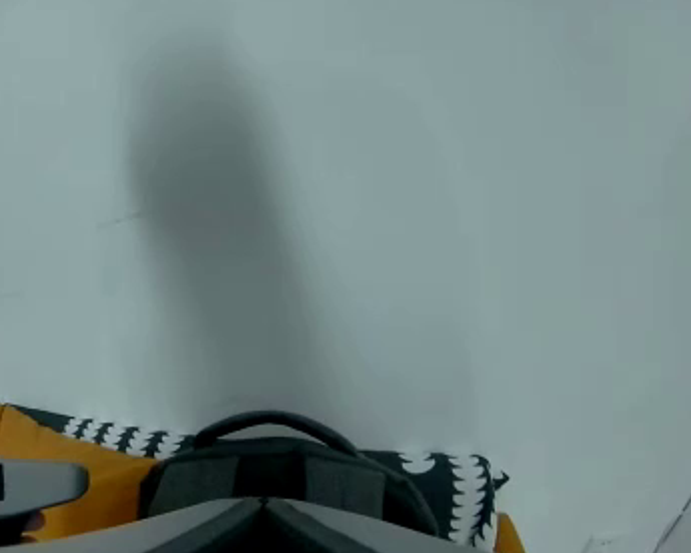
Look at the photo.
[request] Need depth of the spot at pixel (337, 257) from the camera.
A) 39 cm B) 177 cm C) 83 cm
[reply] A) 39 cm
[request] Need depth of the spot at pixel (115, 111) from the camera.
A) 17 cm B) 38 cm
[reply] B) 38 cm
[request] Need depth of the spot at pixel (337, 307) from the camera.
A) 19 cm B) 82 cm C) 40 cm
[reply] C) 40 cm
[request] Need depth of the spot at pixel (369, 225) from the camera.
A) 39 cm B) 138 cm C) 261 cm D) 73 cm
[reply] A) 39 cm
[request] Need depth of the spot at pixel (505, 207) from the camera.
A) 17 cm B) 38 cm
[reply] B) 38 cm
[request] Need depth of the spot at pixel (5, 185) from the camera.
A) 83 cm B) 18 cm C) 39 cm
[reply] C) 39 cm
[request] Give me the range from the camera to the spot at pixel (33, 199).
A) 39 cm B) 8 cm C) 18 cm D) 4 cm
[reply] A) 39 cm
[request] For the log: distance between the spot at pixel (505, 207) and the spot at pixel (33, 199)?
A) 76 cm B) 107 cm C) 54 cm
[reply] A) 76 cm
